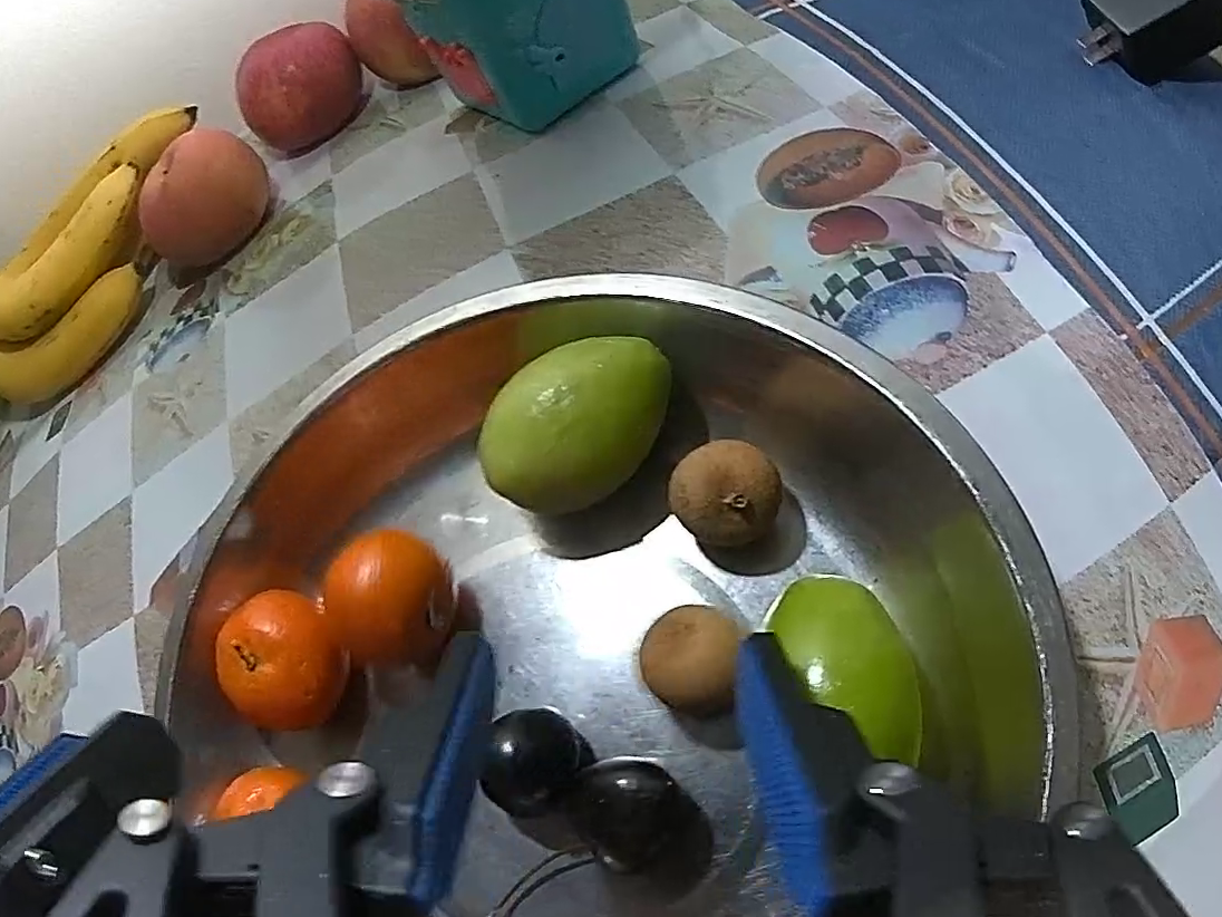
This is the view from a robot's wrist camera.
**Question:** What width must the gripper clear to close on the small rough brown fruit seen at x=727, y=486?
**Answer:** 2.6 cm

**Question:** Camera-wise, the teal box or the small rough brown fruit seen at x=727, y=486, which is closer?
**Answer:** The small rough brown fruit

